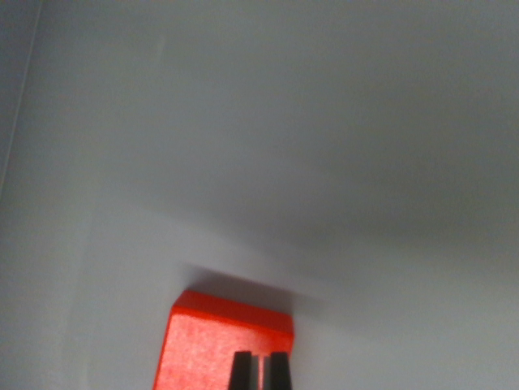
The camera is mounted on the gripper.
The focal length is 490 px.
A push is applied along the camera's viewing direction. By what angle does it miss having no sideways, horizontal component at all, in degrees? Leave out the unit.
4
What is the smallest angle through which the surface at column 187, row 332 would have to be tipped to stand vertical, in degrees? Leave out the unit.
89
